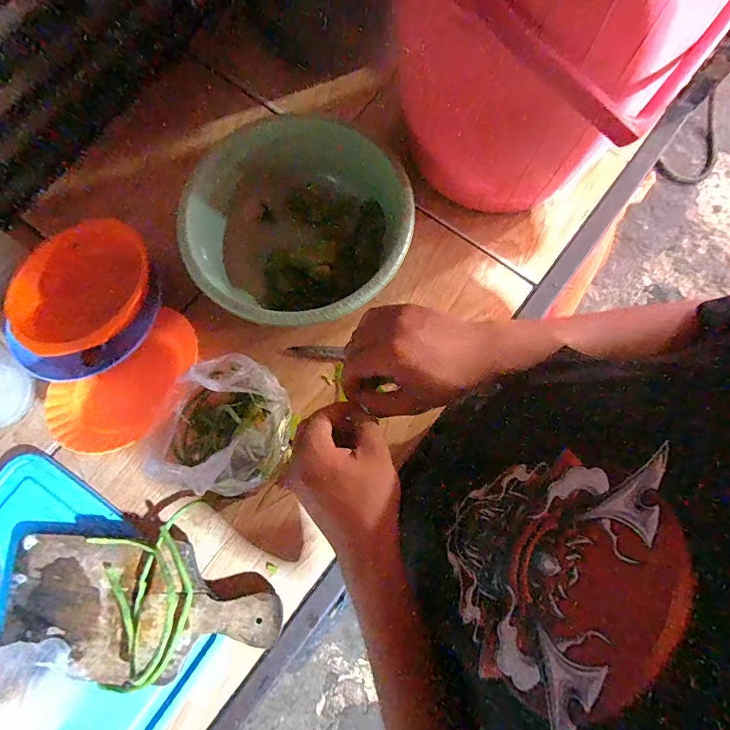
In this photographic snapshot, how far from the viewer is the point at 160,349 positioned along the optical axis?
1.954ft

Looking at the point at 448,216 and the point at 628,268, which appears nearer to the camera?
the point at 448,216

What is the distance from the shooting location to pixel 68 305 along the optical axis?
58.0 centimetres

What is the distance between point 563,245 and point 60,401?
2.444 ft

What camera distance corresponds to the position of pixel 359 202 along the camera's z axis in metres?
0.614

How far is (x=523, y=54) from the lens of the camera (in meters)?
0.368

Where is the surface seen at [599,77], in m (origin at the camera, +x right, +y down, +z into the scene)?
(0.213, -0.262, 0.387)

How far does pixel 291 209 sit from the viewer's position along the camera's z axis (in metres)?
0.655

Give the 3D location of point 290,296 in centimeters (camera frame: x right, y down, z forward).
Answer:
(-10.7, -9.8, 61.2)

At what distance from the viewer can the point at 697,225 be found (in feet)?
5.131

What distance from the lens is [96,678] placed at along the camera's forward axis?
1.686 ft

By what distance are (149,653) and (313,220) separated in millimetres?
611

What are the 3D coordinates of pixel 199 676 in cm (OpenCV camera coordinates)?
(-22.5, 42.2, 57.6)

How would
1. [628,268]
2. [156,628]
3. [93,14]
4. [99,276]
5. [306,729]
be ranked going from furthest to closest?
[628,268] > [306,729] > [93,14] > [99,276] > [156,628]

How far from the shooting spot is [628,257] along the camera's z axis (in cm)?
151.6

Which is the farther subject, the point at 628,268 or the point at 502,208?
the point at 628,268

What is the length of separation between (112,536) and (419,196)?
639 mm

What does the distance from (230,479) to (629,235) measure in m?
1.622

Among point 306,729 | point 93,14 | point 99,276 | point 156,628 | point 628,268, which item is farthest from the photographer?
point 628,268

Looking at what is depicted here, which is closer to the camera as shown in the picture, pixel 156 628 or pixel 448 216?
pixel 156 628

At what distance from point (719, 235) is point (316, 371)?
1.735 meters

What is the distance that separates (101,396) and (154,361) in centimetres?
8.1

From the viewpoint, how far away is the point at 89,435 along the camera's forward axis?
54.5cm
